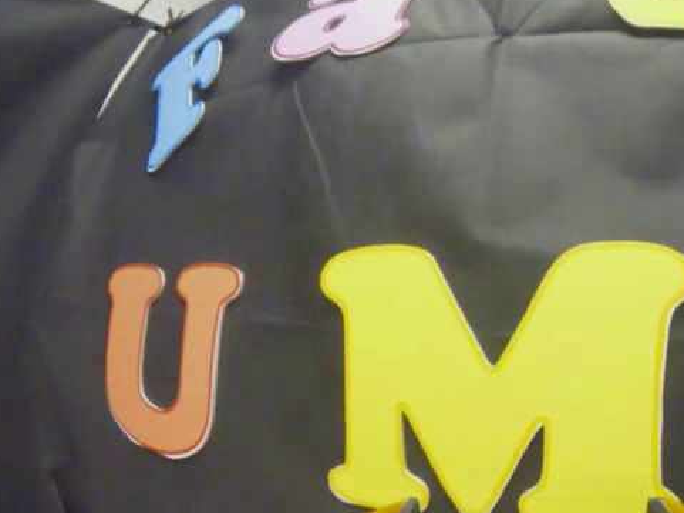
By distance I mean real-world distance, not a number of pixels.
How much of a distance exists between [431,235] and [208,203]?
1.133 ft

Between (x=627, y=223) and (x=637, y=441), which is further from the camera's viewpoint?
(x=627, y=223)

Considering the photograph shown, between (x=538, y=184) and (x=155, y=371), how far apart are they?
0.561 meters

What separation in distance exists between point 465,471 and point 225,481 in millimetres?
315

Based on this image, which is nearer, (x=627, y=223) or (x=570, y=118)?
(x=627, y=223)

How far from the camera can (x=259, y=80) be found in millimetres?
655

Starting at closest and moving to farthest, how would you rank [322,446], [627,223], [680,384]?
[680,384], [627,223], [322,446]

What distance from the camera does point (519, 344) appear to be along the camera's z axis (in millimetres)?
355

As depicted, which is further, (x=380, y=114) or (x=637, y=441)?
(x=380, y=114)

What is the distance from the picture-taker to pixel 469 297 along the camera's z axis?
0.391 metres

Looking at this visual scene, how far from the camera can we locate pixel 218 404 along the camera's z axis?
52.2 cm

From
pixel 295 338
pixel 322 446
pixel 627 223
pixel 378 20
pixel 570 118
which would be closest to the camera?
pixel 627 223

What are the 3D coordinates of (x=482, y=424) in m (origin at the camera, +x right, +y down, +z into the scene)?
(0.115, 0.166, 0.357)

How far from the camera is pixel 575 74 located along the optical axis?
40.3cm

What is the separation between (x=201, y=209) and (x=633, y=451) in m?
0.611

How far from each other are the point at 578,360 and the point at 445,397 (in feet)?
0.409

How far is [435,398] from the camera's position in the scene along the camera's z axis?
38.6cm

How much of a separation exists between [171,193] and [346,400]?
460 mm

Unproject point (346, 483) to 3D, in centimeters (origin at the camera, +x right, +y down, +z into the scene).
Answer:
(-1.6, 25.8, 42.0)

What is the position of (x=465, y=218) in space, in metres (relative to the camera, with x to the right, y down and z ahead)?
(0.114, -0.041, 0.415)

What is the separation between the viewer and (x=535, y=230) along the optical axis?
37.6 centimetres

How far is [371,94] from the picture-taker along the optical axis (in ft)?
1.740

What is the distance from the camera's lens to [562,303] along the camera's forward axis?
1.127 ft
